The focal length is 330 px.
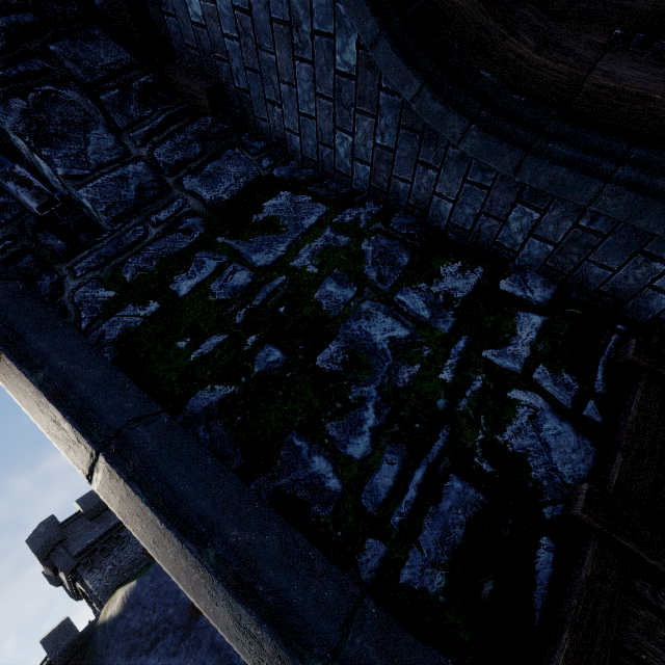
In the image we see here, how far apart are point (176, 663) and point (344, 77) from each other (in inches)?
920

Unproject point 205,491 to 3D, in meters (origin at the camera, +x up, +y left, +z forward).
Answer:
(-0.74, 0.59, 1.54)

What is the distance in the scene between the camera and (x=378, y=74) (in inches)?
83.9

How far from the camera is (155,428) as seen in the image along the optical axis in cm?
173

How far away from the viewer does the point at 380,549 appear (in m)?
1.59

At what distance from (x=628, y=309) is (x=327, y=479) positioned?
225 cm

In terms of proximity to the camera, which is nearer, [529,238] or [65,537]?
[529,238]

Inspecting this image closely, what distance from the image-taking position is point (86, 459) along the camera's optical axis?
1.66 metres

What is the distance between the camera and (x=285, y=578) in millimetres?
1360

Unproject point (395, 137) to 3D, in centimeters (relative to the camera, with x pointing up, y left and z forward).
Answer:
(139, -45, 237)

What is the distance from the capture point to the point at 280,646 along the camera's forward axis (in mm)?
1248

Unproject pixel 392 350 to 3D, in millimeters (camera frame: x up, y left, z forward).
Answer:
(-116, -383, 2129)

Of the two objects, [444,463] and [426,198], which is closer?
[444,463]

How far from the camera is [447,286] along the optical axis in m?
2.39

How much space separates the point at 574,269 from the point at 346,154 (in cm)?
190

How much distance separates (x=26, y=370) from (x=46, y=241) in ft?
3.71

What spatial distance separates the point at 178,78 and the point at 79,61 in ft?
2.44

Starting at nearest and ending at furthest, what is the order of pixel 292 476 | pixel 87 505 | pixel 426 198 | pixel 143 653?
pixel 292 476, pixel 426 198, pixel 143 653, pixel 87 505

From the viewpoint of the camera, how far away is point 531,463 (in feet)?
5.85

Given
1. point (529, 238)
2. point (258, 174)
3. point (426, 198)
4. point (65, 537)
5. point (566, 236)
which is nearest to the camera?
point (566, 236)

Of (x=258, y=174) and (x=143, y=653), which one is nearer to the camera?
(x=258, y=174)

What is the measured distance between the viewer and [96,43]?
9.15 feet

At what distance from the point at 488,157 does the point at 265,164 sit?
6.61 ft
